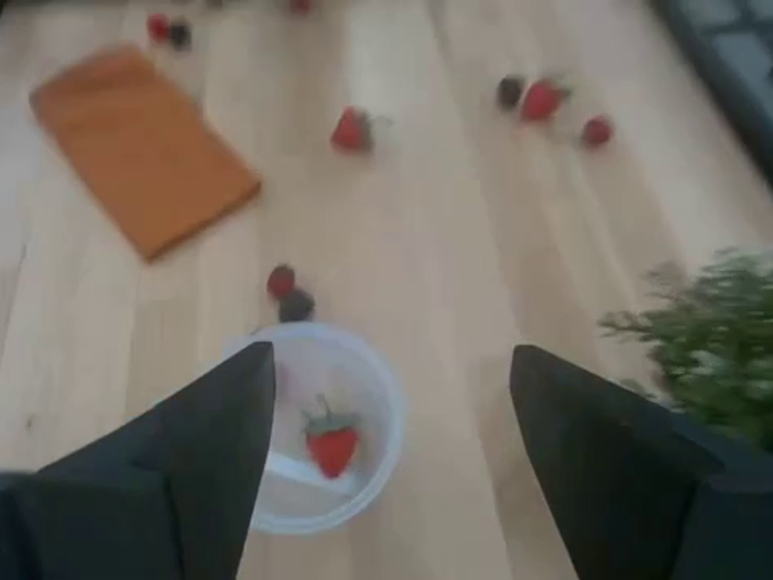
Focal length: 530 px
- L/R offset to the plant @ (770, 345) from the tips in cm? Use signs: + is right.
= 14
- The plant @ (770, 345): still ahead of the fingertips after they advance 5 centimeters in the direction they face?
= Yes
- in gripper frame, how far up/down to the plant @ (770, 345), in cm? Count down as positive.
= 3
